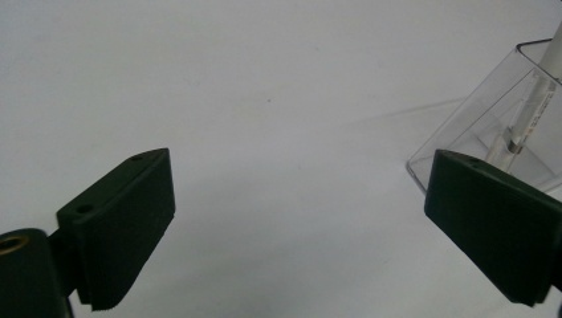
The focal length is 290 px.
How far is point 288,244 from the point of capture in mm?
167

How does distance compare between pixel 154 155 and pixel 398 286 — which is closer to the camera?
pixel 154 155

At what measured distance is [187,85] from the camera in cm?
22.5

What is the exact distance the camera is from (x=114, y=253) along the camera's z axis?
0.217ft

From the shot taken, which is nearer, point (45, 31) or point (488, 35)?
point (45, 31)

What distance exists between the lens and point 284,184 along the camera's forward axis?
0.187 metres

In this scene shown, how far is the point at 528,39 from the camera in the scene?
366 millimetres

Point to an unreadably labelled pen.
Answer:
(530, 122)

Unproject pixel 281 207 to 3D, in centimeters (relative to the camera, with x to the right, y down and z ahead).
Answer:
(0.0, 3.0, 17.9)

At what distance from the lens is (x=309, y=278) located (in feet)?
0.521

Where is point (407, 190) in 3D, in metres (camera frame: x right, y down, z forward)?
(0.089, 0.022, 0.203)

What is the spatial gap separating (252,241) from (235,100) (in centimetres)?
11.2

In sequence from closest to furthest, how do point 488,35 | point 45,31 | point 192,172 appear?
1. point 192,172
2. point 45,31
3. point 488,35

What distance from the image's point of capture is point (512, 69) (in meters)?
0.136

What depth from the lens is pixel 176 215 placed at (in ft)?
0.545

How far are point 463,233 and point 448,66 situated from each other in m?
0.270

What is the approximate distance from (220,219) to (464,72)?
288mm

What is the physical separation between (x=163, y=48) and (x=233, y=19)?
0.079 m
